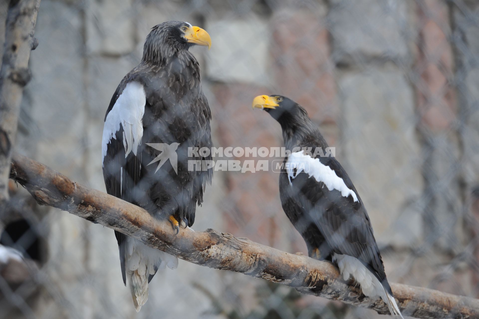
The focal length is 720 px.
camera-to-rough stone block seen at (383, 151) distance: 253 centimeters
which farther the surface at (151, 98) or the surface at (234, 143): The surface at (234, 143)
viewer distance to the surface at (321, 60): 240 centimeters
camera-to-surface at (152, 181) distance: 151 centimeters
